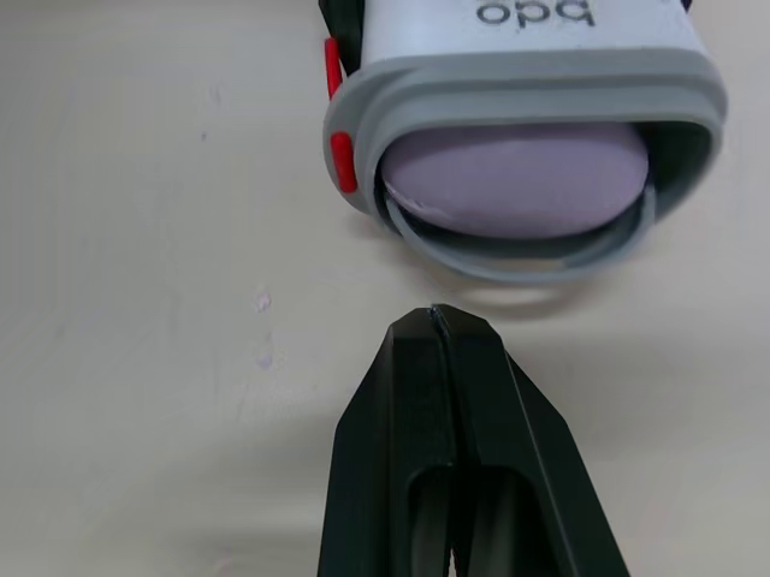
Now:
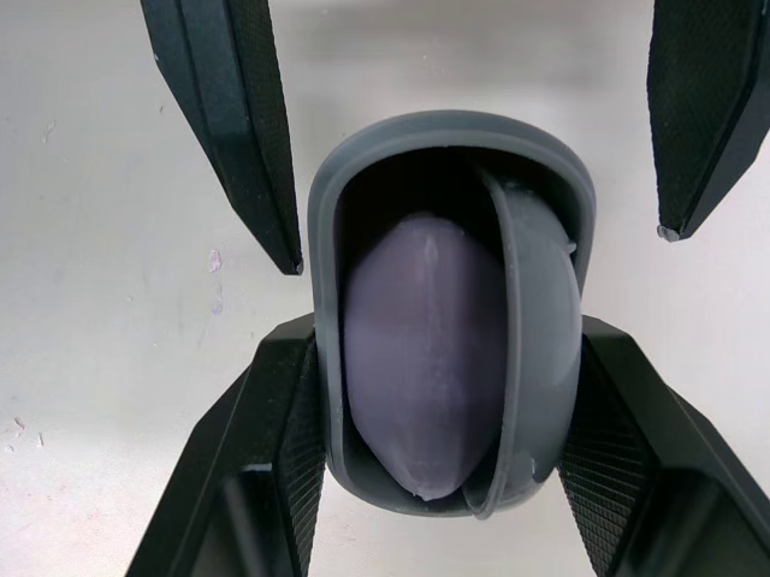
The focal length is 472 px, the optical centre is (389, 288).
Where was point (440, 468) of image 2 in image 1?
moved
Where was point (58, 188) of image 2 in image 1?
[54, 207]
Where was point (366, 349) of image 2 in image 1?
moved
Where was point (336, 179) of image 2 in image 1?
moved
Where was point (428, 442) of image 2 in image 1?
moved
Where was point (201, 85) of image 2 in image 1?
moved
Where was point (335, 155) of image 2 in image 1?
moved
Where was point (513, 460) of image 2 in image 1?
moved
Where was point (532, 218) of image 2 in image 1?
moved
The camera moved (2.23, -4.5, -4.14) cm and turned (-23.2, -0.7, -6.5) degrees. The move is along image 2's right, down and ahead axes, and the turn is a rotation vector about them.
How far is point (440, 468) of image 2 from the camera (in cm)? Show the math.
Match in image 1: it moved, so can't triangulate
Depth by eye ≈ 6.4 cm
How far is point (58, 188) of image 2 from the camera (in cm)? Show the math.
Match in image 1: (54, 207)
Lens distortion: small
With the camera's turn undone = (54, 207) rotated by (23.2, 0.7, 6.5) degrees = (24, -64)
Disparity in y = -64 − 188 = -252 px
Pixels from centre = -64 − 288 = -352 px
Depth = (focal length × move down − pixels from centre × move ahead) ÷ disparity = (472 × (-4.5) − (-352) × (-4.14)) ÷ (-252) = (-2124 − 1457.28) ÷ (-252) = -3581.28 ÷ (-252) = 14.2 cm
